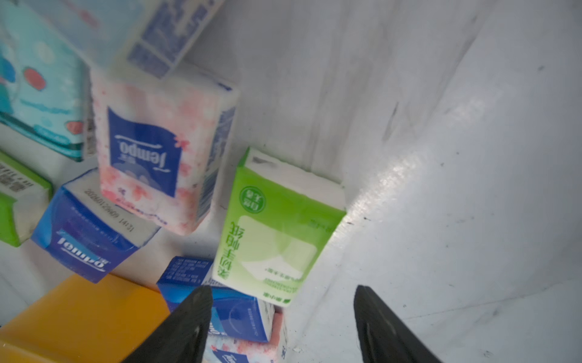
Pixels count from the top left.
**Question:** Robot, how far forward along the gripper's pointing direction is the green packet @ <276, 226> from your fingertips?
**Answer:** 12 mm

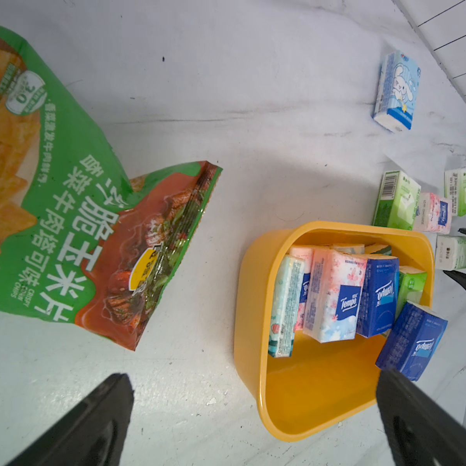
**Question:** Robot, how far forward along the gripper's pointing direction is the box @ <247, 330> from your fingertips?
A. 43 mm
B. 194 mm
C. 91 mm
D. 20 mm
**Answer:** C

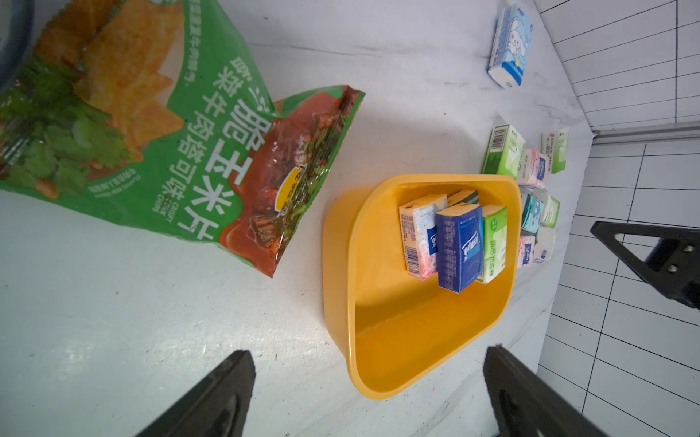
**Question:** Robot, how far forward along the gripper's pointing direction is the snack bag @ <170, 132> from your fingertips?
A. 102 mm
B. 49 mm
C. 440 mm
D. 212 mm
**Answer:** B

